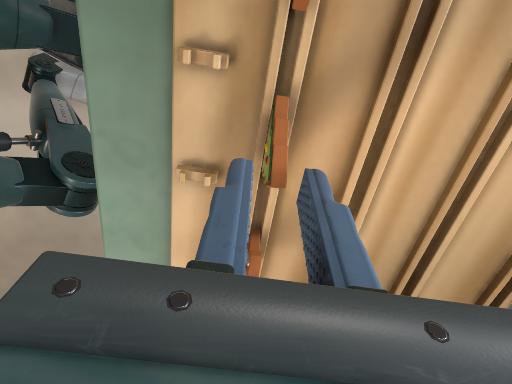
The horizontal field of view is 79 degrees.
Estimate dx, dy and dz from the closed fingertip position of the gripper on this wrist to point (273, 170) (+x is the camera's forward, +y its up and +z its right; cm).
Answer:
(-0.3, 0.5, -0.1)

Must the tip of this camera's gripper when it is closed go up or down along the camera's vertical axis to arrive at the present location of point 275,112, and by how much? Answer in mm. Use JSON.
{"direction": "up", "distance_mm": 41}

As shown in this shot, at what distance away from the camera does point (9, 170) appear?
1.649ft

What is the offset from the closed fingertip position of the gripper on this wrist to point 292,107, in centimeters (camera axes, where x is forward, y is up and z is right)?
(4.4, 4.8, 1.3)

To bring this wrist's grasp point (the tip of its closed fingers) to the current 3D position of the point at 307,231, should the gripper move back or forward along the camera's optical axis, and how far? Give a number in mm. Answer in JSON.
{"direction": "back", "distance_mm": 29}

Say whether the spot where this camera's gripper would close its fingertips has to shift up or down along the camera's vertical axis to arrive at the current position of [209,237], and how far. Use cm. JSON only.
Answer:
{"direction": "down", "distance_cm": 1.9}

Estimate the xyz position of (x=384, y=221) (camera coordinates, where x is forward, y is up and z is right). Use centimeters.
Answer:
(24.9, -2.4, 10.4)

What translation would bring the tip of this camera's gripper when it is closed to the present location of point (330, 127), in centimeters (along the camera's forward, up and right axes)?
(5.8, 3.9, 4.1)

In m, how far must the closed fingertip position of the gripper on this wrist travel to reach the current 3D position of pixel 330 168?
0.087

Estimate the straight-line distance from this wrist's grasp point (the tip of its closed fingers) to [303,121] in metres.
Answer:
0.074

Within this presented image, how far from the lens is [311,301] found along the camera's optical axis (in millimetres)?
63

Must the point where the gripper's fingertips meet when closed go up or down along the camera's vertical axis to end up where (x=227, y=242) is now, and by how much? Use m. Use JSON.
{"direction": "down", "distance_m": 0.020}

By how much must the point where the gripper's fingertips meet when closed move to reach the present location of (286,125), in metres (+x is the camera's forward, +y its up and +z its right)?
(0.015, 0.031, 0.007)

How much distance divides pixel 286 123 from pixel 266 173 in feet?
0.098

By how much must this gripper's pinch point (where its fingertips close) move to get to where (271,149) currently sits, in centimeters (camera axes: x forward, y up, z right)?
(1.1, 1.7, -0.1)

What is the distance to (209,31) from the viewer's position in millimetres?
182

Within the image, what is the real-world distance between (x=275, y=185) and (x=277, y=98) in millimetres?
64

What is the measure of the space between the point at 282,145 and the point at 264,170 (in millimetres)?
27

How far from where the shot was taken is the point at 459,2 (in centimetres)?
17.2

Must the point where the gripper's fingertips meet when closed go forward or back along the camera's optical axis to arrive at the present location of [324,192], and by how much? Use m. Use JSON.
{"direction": "back", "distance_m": 0.024}
